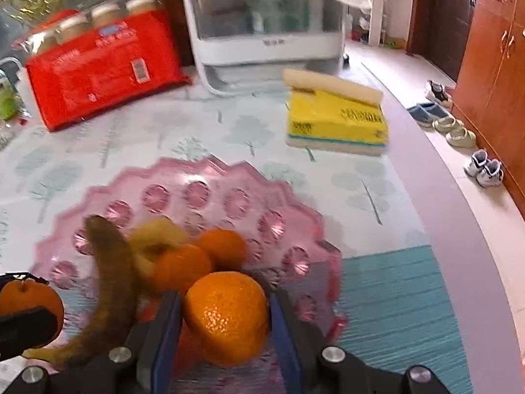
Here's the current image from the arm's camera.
Q: How wide is the yellow fruit seen at x=225, y=307, so I know how far to open the claw? Answer in millimeters. No need to be exact. Answer in JSON.
A: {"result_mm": 31}
Q: distance camera the yellow fruit seen at x=225, y=307
Answer in millimeters. No need to be exact. Answer in JSON.
A: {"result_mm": 106}
